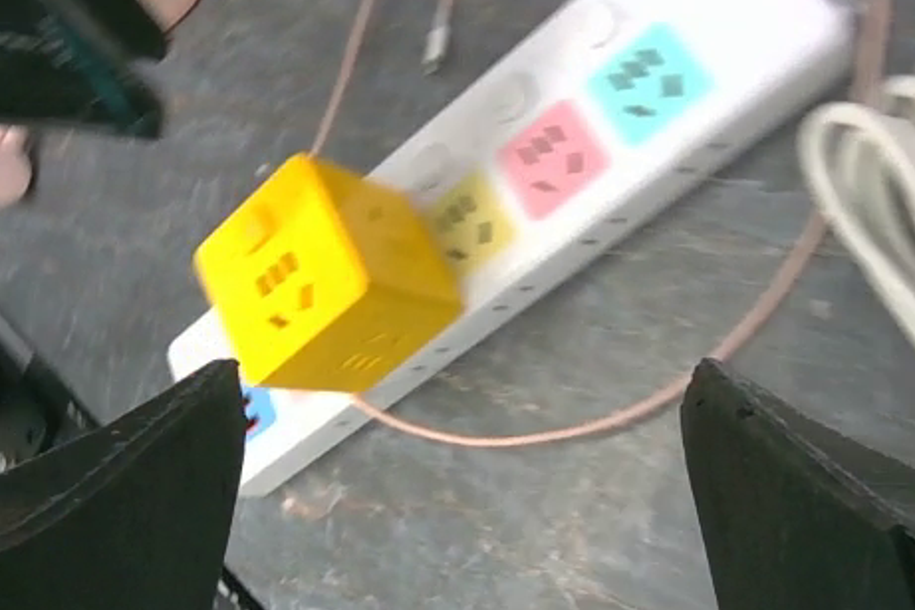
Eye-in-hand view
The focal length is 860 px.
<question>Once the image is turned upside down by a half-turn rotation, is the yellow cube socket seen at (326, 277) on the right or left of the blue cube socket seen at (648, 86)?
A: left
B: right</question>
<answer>B</answer>
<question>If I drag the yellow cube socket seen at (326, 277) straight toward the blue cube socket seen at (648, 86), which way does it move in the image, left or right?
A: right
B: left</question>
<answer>A</answer>
